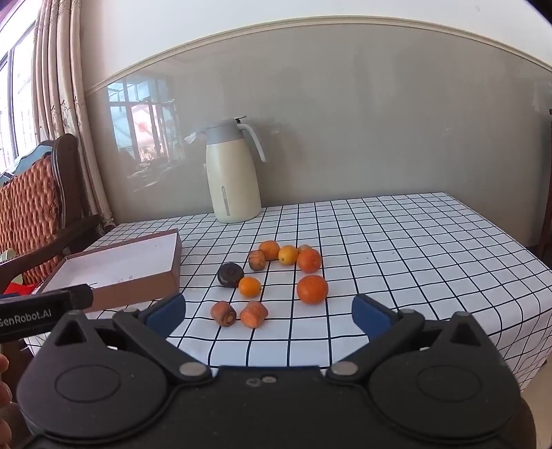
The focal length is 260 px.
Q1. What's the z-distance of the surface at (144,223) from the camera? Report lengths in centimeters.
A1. 76.8 cm

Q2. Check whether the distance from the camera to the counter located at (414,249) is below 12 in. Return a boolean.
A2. False

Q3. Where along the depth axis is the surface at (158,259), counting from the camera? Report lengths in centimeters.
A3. 52.1 cm

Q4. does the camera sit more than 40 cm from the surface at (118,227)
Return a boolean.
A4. True

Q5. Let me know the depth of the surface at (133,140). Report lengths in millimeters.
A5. 757 mm

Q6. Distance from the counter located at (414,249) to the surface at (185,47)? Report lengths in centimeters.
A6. 81.0 cm

